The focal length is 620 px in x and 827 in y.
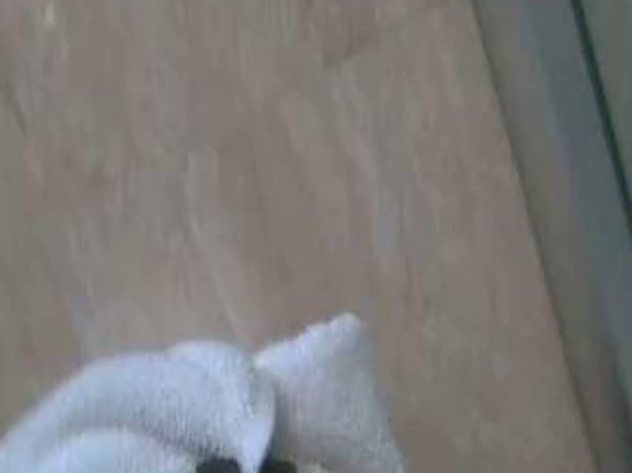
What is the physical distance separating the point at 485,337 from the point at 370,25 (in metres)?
0.140

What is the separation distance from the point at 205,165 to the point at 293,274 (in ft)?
0.208

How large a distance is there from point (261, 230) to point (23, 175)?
124 millimetres

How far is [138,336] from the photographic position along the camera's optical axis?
0.316m

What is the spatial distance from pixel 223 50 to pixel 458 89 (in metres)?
0.124

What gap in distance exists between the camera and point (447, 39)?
34.0 centimetres

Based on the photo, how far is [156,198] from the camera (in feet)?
1.031

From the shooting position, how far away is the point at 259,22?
1.054 feet

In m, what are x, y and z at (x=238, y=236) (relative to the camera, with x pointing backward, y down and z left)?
(-0.325, 0.000, 0.041)

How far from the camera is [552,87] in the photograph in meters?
0.328

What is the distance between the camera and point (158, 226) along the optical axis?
0.315m

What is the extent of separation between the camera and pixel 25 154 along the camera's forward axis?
0.979 ft

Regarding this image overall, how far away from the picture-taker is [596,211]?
1.105 ft

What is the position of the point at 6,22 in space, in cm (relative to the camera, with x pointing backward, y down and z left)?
(-29.3, -8.1, 15.4)
